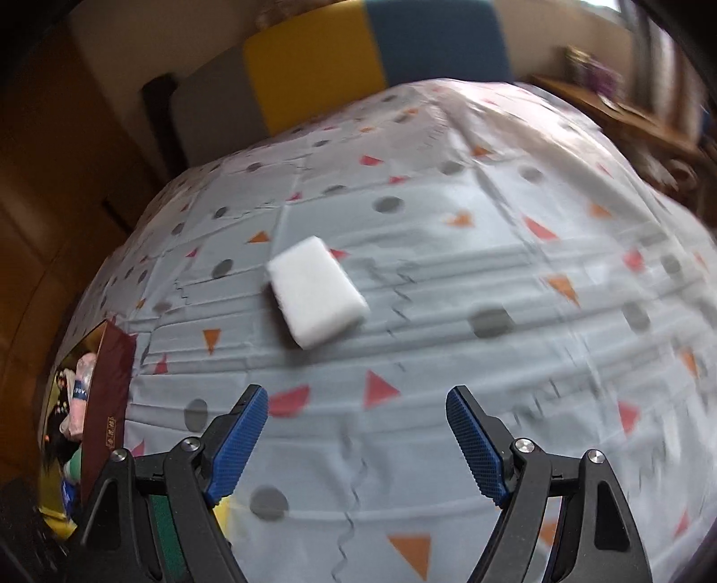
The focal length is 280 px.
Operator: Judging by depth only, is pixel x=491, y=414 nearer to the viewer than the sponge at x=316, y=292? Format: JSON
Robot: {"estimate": true}
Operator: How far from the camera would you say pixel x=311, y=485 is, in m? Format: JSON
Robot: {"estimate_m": 0.148}
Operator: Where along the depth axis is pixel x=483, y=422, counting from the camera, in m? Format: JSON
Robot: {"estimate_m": 0.083}
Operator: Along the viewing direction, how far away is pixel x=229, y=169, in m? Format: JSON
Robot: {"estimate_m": 0.456}
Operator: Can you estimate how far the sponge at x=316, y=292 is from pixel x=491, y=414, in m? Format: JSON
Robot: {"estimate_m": 0.150}
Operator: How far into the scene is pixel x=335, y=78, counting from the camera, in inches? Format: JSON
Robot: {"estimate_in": 21.7}
